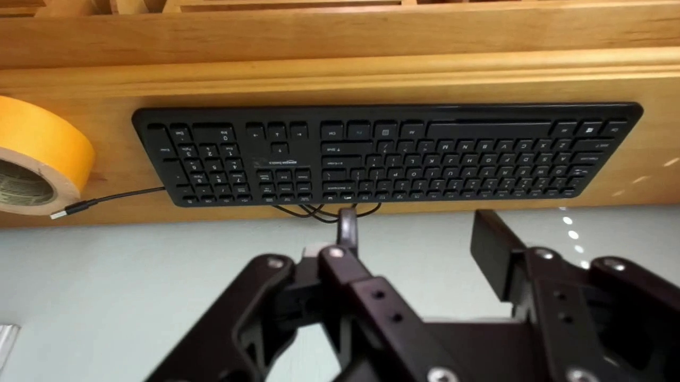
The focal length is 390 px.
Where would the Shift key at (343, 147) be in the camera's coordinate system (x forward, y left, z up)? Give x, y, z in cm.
(36.3, -0.1, 4.2)

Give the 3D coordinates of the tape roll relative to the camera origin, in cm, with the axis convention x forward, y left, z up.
(32.7, 24.8, 3.6)

